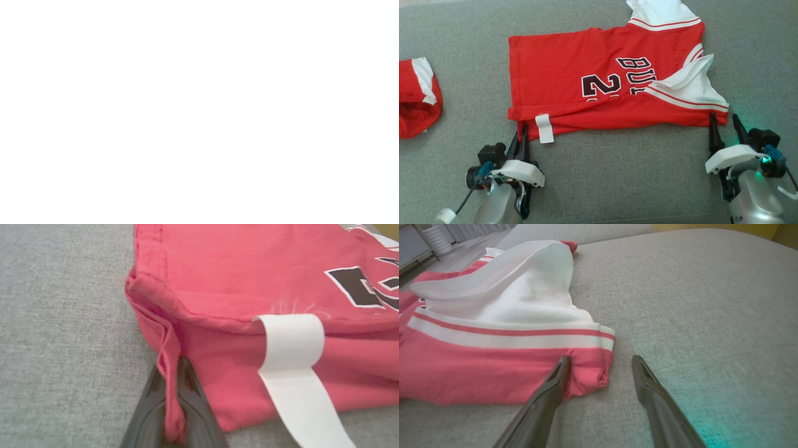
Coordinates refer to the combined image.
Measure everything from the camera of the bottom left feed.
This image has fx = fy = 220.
The difference in camera distance, the surface at [34, 227] minus the surface at [205, 382], is 4.6 cm.
The difference in camera distance, the surface at [342, 266] minus the surface at [31, 371], is 11.6 cm.
The difference in camera distance, the surface at [278, 334] minus the surface at [154, 403], is 2.0 cm.
The z-distance from the camera to the red hem at pixel [172, 390] is 7.8 cm.
The z-distance from the camera to the surface at [155, 389] is 7.8 cm.
As the crow flies, the red hem at pixel [172, 390] to the surface at [154, 403] is 0.8 cm.
